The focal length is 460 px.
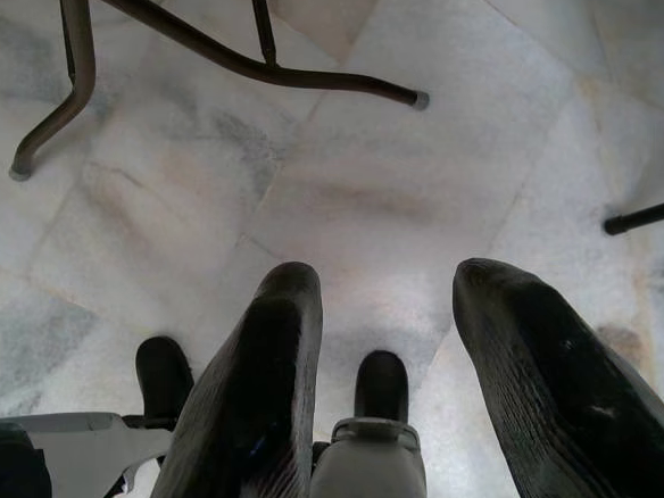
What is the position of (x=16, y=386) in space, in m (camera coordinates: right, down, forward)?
(-0.466, 0.202, 0.683)

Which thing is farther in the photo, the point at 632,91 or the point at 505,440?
the point at 632,91

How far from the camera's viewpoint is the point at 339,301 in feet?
2.169

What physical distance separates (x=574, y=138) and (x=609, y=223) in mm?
135

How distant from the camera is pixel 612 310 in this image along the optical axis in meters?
0.634

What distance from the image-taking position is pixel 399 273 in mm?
659

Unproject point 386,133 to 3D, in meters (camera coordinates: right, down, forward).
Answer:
(0.082, -0.174, 0.689)

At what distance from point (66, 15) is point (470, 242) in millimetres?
547

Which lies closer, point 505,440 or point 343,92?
point 505,440

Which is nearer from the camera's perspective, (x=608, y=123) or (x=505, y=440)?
(x=505, y=440)

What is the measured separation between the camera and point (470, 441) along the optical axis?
62.1 centimetres

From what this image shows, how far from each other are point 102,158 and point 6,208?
0.171 metres

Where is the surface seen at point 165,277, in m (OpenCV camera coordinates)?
(-0.249, 0.043, 0.688)

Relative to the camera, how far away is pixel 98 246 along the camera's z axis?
704 mm

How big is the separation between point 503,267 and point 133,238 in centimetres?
69.5

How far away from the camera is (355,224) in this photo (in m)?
0.674

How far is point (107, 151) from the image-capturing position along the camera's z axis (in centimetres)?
72.5

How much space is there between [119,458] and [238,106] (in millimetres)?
509

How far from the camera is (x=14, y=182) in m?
0.732

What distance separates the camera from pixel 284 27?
2.385 feet

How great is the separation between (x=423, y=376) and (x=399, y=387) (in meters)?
0.044
